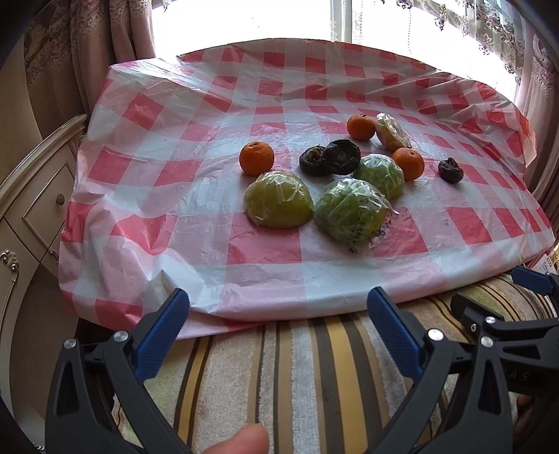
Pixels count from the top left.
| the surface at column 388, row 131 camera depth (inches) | 9 |
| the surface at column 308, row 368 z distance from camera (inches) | 4 |
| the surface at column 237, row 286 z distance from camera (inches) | 6 |
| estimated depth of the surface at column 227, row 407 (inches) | 3 |
